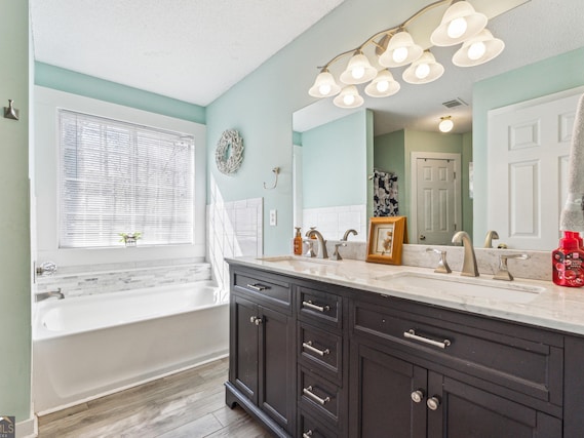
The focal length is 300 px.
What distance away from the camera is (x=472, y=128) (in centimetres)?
136

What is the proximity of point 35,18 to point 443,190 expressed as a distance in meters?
2.82

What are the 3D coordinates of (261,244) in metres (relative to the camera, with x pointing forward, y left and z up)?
(2.58, 0.27, -0.22)

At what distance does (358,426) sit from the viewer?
1.11 metres

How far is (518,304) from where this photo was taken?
82 cm

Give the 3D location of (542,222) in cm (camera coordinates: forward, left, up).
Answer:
(117, -93, -1)

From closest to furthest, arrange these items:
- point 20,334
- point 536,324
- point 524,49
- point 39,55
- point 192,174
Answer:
point 536,324 → point 524,49 → point 20,334 → point 39,55 → point 192,174

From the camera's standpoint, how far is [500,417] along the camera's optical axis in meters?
0.79

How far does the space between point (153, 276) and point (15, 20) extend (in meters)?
2.19

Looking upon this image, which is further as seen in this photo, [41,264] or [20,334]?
[41,264]

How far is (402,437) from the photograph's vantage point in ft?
3.26

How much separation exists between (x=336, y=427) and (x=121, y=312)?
2328 mm

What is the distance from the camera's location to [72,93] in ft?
8.61

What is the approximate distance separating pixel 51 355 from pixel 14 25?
1.87 meters

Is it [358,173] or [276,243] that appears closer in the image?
[358,173]

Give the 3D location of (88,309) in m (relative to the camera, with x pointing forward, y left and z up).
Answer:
(2.55, 1.78, -0.79)

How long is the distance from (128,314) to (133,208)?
3.42ft

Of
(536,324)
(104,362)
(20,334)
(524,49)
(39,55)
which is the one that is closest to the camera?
(536,324)

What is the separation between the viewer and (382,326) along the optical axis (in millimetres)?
1039

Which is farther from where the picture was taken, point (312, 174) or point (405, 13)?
point (312, 174)

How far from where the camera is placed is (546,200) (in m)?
1.15

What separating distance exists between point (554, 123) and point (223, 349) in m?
2.53

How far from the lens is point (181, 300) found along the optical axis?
120 inches
